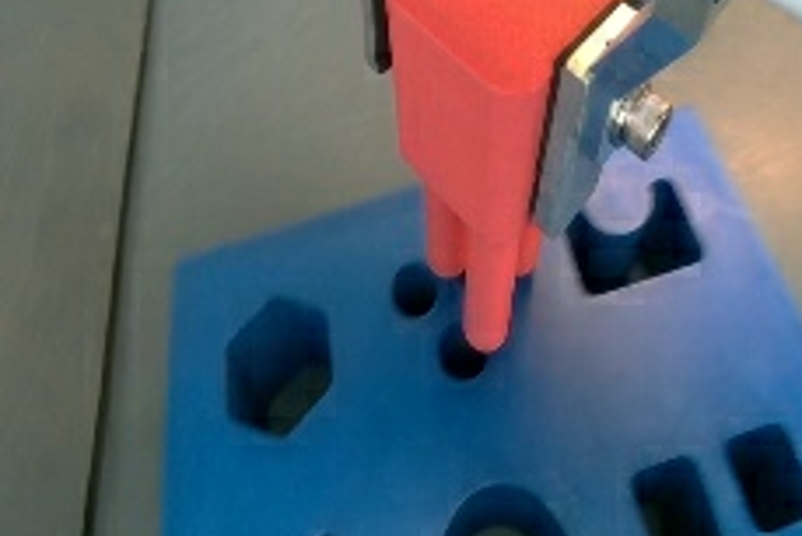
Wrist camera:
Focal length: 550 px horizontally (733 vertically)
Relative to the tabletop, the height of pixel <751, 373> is 0.050 metres.
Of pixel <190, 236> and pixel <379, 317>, pixel <379, 317> is higher.
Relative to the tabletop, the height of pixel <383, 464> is 0.051 metres.
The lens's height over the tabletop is 0.237 metres.
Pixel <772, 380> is 0.050 metres above the tabletop.
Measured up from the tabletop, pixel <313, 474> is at 0.051 metres.
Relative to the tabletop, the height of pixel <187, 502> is 0.050 metres.
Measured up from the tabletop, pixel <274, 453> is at 0.050 metres.
